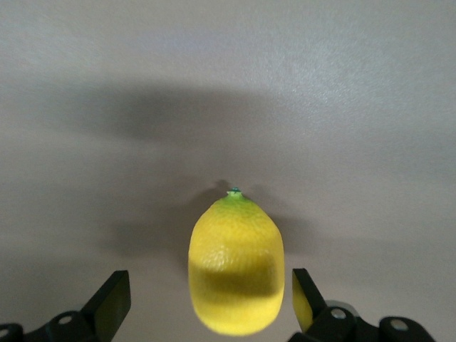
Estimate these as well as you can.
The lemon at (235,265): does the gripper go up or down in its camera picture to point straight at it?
Up
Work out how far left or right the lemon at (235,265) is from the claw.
Right 1.4 cm
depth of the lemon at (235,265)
14.4 cm
